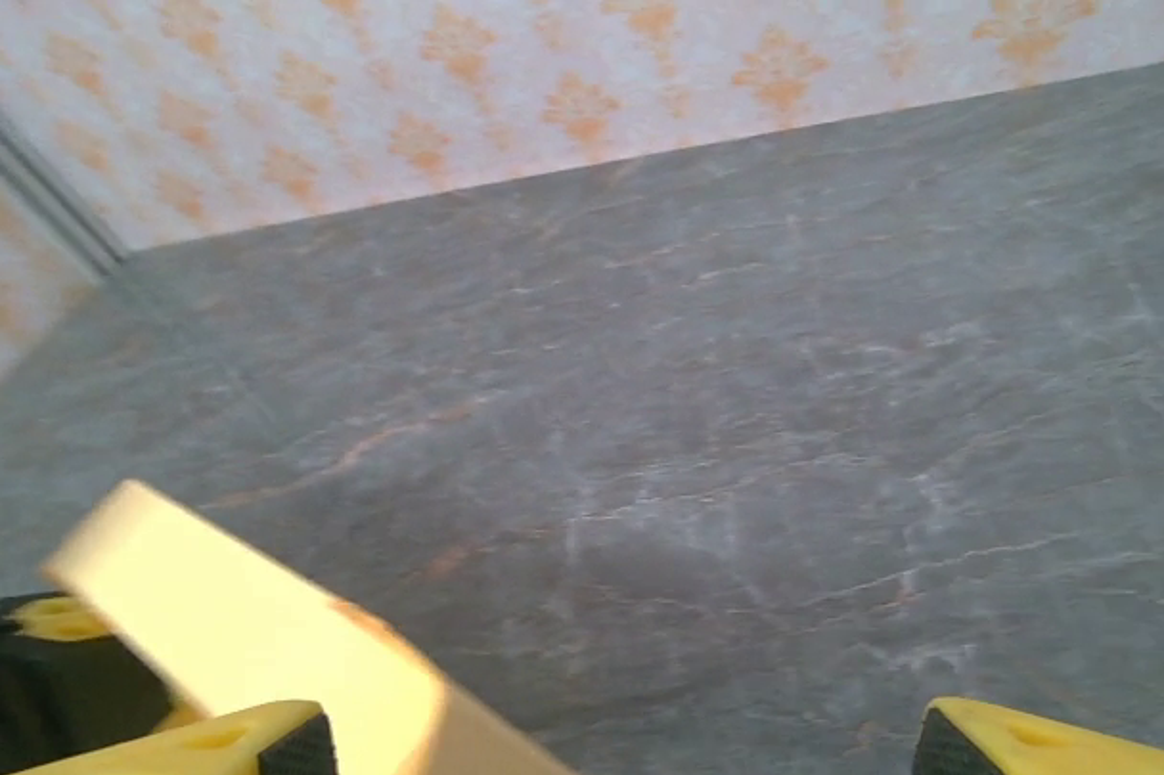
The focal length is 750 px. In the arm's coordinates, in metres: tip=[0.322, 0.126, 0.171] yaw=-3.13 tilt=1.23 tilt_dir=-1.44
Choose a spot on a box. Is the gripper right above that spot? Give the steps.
Box: at (288, 670)
Spot straight below the gripper: below the picture
Offset right in the picture ≈ -0.104 m
Offset up in the picture ≈ 0.049 m
Picture right, in the arm's axes = (cos(yaw), sin(yaw)) = (cos(-3.13), sin(-3.13)) = (-1.000, -0.012)
Picture up, in the arm's axes = (-sin(yaw), cos(yaw)) = (0.012, -1.000)
Move = offset right × picture right + offset up × picture up = -0.104 × (-1.000, -0.012) + 0.049 × (0.012, -1.000) = (0.105, -0.048) m
Target = tip + move = (0.322, 0.126) + (0.105, -0.048) = (0.427, 0.078) m
Distance to move = √(0.105² + (-0.048)²) = 0.115 m
Lined up (within 0.02 m)? 0.115 ≥ 0.02, so no
